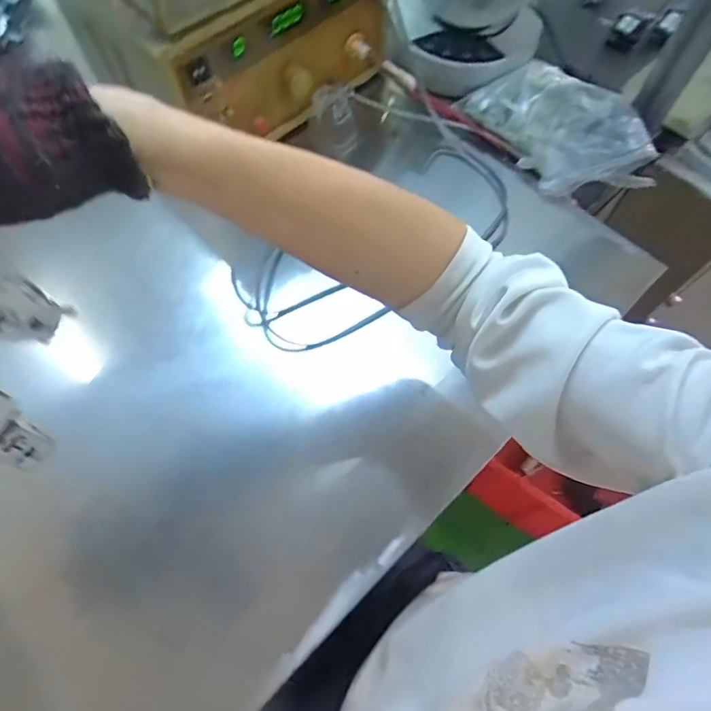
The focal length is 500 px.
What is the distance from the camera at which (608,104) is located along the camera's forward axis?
62.4 centimetres

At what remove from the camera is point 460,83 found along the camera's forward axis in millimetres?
686

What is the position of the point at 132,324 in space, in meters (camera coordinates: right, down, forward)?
(-0.307, -0.043, 0.693)

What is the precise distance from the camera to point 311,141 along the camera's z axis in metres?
0.667

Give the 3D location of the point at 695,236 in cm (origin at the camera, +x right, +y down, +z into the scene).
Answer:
(56.3, -19.7, 83.2)

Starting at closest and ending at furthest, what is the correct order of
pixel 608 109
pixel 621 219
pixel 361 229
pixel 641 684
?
1. pixel 641 684
2. pixel 361 229
3. pixel 608 109
4. pixel 621 219

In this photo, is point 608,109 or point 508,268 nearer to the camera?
point 508,268

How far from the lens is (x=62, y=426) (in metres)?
0.705

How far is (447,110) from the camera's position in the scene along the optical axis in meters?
0.639

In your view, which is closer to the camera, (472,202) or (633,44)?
(472,202)

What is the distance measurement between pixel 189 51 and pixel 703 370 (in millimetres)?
508

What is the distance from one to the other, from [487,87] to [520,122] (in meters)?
0.070

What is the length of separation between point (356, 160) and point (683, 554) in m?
0.580

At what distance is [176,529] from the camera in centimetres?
79.7

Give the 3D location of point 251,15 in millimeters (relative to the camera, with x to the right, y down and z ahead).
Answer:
(-105, -343, 506)

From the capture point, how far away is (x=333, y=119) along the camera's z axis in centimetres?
64.0

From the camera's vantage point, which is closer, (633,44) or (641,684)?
(641,684)

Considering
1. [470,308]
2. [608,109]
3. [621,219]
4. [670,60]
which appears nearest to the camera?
[470,308]

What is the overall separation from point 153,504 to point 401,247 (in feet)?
2.143

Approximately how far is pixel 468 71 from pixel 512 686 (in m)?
0.691

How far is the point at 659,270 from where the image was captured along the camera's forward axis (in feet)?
1.931

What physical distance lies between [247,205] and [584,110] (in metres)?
0.559

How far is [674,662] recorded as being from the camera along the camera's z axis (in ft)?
0.673
